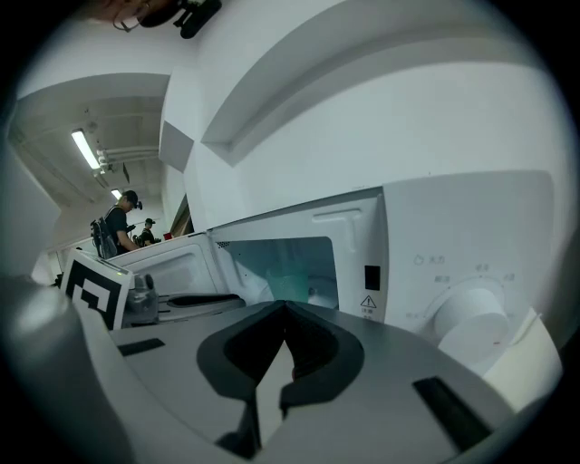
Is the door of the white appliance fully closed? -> No, the door of the appliance is open.
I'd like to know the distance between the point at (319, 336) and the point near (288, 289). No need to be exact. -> ~16 cm
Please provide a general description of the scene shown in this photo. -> A wide-angle view with dark, rounded corners shows a gripper with dark jaws in front of an open white appliance resembling a microwave oven, which has a round control knob on its right side. A black-and-white square marker is visible at the left. In the background, people in dark clothing and caps are present in a room with bright ceiling lights.
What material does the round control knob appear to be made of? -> The knob appears to be made of plastic.
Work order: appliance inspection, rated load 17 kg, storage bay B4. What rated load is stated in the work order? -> The stated rated load is 17 kg.
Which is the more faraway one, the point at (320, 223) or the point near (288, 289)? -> the point near (288, 289)
